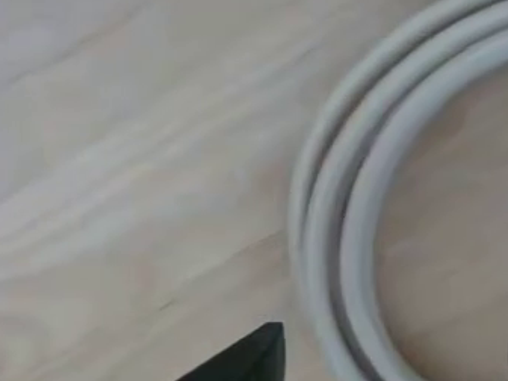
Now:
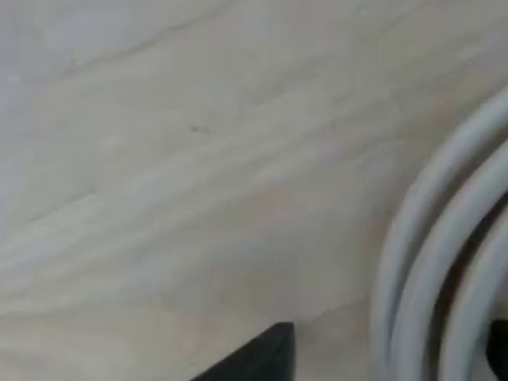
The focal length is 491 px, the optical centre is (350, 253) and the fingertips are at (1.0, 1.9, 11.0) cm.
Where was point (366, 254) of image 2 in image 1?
[265, 200]
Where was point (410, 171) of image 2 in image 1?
[299, 129]
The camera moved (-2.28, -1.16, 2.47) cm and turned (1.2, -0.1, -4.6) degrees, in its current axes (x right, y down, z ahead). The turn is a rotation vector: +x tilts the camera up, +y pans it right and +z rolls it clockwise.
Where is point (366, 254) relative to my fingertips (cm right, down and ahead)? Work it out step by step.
In image 1: (265, 200)
Lens distortion: small
With the camera's turn undone = (265, 200) rotated by (-1.2, 0.1, 4.6) degrees = (270, 204)
Parallax in x = 270 - 366 = -96 px
Pixels from centre = 270 - 350 = -80 px
Depth = (focal length * move right - pixels from centre * move ahead) / parallax = (491 * (-2.28) - (-80) * 2.47) / (-96) = (-1119.48 - (-197.6)) / (-96) = -921.88 / (-96) = 9.6 cm
Right of the camera = (x - centre x) * depth / focal length = (366 - 350) * 9.6 / 491 = 0.3 cm
Down from the camera = (y - centre y) * depth / focal length = (254 - 253) * 9.6 / 491 = 0.0 cm
Offset = (right, down, depth) - fingertips = (0.3, 0.0, 9.6) - (1.0, 1.9, 11.0) = (-0.7, -1.9, -1.4) cm
Is that point where the fingertips would close? no
